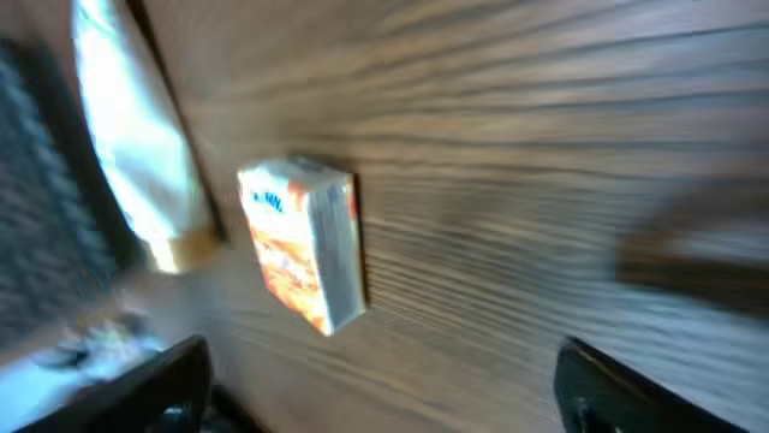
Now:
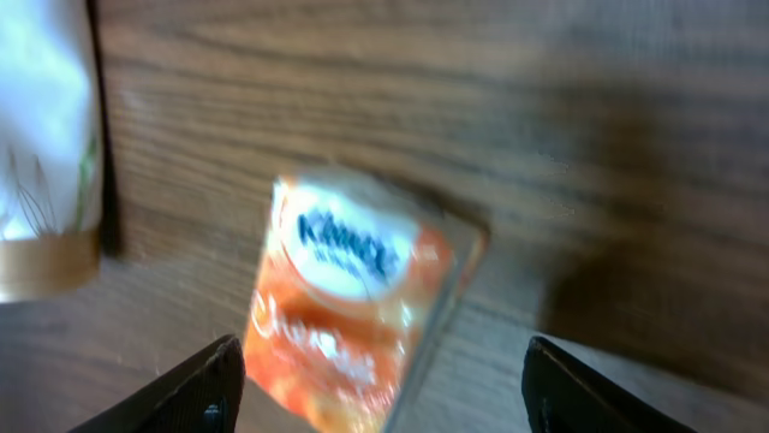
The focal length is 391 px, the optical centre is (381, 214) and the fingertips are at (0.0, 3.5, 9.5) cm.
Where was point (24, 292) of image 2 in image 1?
[184, 267]
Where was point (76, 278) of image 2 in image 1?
[205, 257]
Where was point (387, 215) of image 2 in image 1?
[277, 179]
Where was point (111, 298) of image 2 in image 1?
[233, 268]
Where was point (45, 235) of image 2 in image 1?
[180, 233]
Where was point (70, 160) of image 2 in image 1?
[182, 188]
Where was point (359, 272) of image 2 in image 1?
[276, 214]
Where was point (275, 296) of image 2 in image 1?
[257, 239]
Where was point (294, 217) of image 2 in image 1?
[248, 191]
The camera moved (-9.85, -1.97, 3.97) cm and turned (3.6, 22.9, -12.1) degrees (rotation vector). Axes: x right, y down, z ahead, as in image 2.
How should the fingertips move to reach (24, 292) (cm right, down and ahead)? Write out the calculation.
In image 1: (184, 267)
Lens distortion: small
Corrected for the turn = (184, 267) rotated by (-3.6, -22.9, 12.1) degrees = (-96, 237)
Parallax in x = -96 - 24 = -120 px
Pixels from centre = -96 - 381 = -477 px
Depth = (focal length * move right - pixels from centre * move ahead) / parallax = (391 * (-9.85) - (-477) * 3.97) / (-120) = (-3851.35 - (-1893.69)) / (-120) = -1957.66 / (-120) = 16.3 cm
Right of the camera = (x - centre x) * depth / focal length = (24 - 381) * 16.3 / 391 = -14.9 cm
Down from the camera = (y - centre y) * depth / focal length = (292 - 214) * 16.3 / 391 = 3.3 cm
Offset = (right, down, depth) - fingertips = (-14.9, 3.3, 16.3) - (0.0, 3.5, 9.5) = (-14.9, -0.2, 6.8) cm
If I closed now, would that point be between the fingertips? no
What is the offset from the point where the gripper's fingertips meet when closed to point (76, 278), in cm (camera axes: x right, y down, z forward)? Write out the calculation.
In image 1: (205, 257)
Lens distortion: small
Corrected for the turn = (205, 257) rotated by (-3.6, -22.9, 12.1) degrees = (-53, 229)
Parallax in x = -53 - 76 = -129 px
Pixels from centre = -53 - 381 = -434 px
Depth = (focal length * move right - pixels from centre * move ahead) / parallax = (391 * (-9.85) - (-434) * 3.97) / (-129) = (-3851.35 - (-1722.98)) / (-129) = -2128.37 / (-129) = 16.5 cm
Right of the camera = (x - centre x) * depth / focal length = (76 - 381) * 16.5 / 391 = -12.9 cm
Down from the camera = (y - centre y) * depth / focal length = (278 - 214) * 16.5 / 391 = 2.7 cm
Offset = (right, down, depth) - fingertips = (-12.9, 2.7, 16.5) - (0.0, 3.5, 9.5) = (-12.9, -0.8, 7.0) cm
If I closed now, would that point be between the fingertips? no
